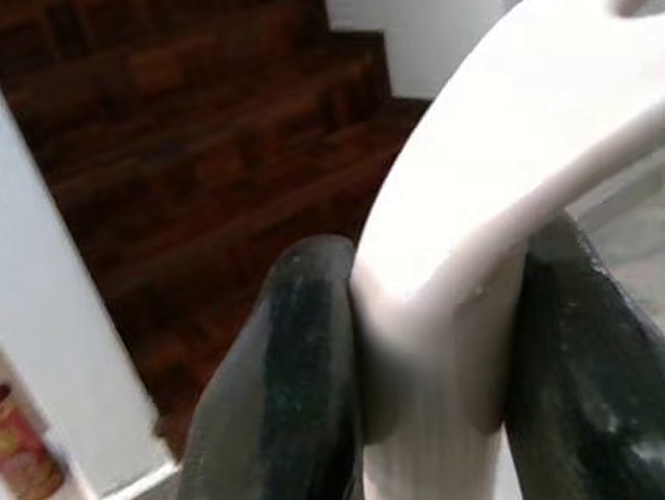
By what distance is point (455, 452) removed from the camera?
0.270 ft

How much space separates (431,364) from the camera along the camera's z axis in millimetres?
70

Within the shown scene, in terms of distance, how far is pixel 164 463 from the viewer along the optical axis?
107.4 cm

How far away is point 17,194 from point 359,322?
2.972 feet

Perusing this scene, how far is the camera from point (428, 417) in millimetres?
76

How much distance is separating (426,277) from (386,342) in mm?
11

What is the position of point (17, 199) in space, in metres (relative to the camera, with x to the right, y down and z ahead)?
(-0.426, -0.068, 0.868)

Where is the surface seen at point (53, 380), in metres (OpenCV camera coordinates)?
(-0.407, 0.191, 0.928)

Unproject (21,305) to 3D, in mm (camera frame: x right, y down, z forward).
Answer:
(-433, 78, 888)

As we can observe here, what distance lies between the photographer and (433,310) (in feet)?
0.214

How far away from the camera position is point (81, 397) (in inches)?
37.57

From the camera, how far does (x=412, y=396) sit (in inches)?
2.91

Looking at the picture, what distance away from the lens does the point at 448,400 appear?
0.074 meters

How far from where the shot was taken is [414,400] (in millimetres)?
75
